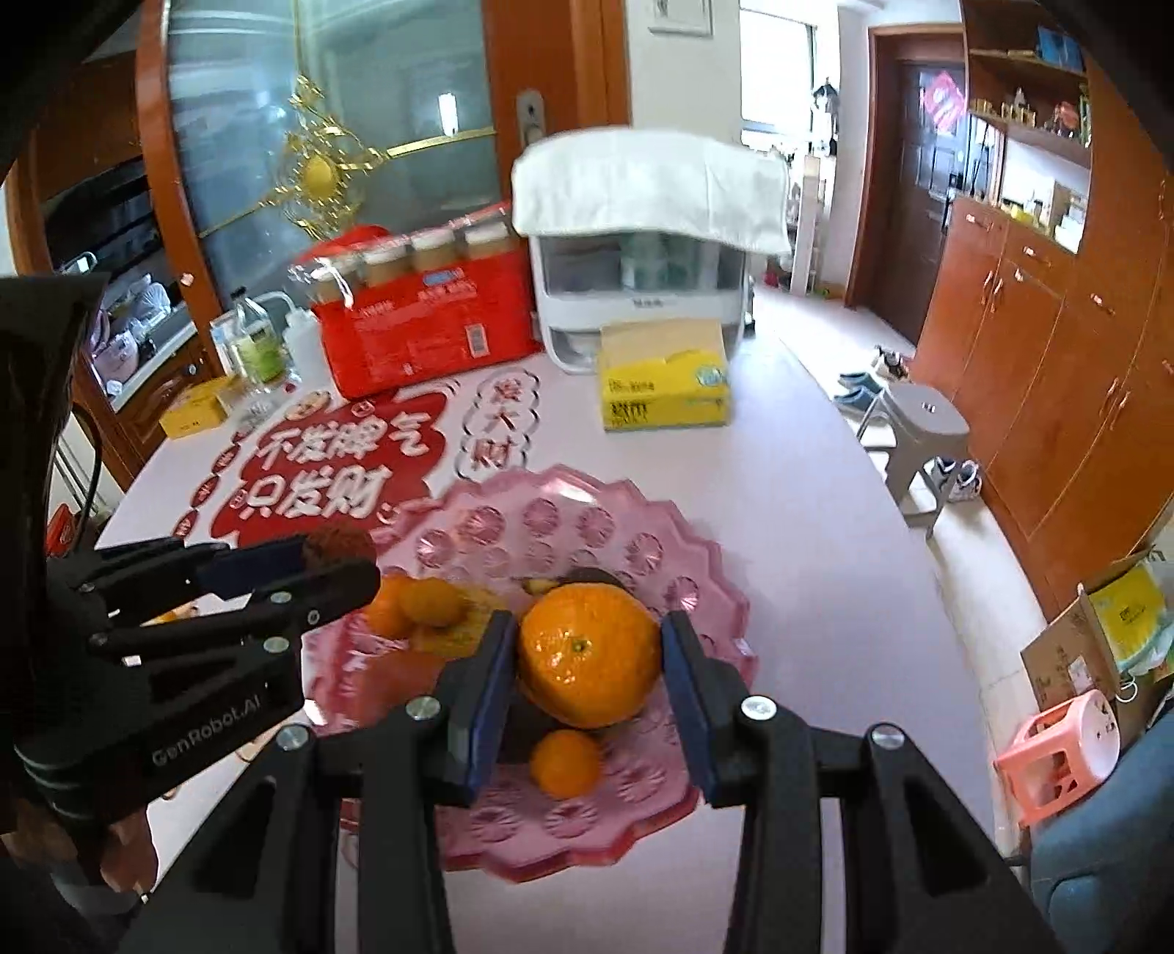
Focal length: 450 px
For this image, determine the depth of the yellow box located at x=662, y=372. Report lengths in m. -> about 0.437m
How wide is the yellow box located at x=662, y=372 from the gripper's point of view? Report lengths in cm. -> about 13.2cm
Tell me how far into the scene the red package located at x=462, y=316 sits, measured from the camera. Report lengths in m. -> about 0.515m
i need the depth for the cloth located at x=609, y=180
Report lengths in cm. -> about 36.2cm
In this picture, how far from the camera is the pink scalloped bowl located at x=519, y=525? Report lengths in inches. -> about 13.2in
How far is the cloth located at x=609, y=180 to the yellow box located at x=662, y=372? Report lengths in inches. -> about 8.3in
